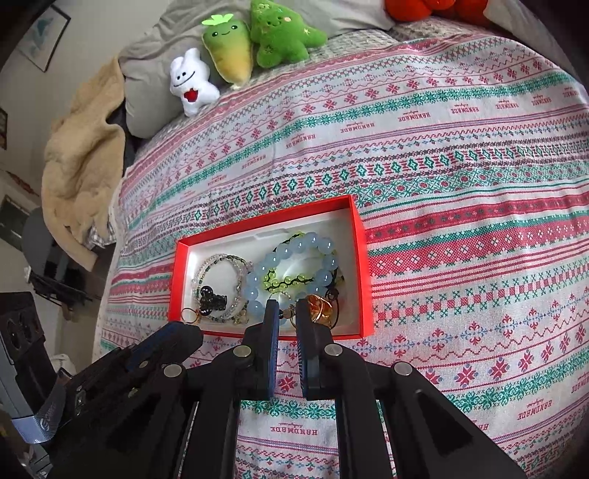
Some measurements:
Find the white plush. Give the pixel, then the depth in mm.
column 191, row 86, 460 mm
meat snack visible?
nope
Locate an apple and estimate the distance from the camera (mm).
no apple in view
